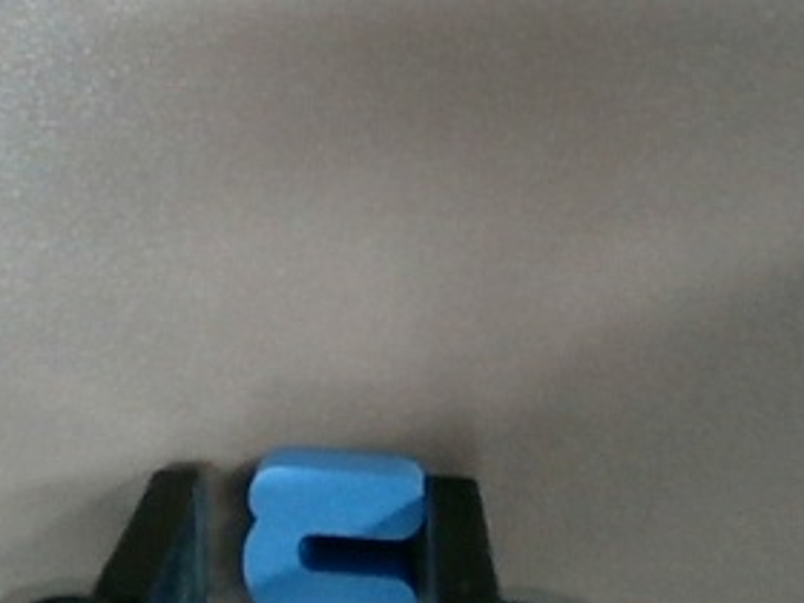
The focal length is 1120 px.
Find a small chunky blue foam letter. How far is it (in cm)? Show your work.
Pixel: (328, 575)
Endpoints: (248, 583), (414, 593)
Apparent span = √((414 - 248)² + (593 - 583)²) = 166 px
Actual span ≈ 2.3 cm
Distance from the camera = focal length × actual span / apparent span = 1120 × 2.3 / 166 = 15.5 cm
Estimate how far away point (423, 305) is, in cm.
15.5
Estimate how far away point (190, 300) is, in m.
0.156
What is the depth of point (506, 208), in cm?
15.4
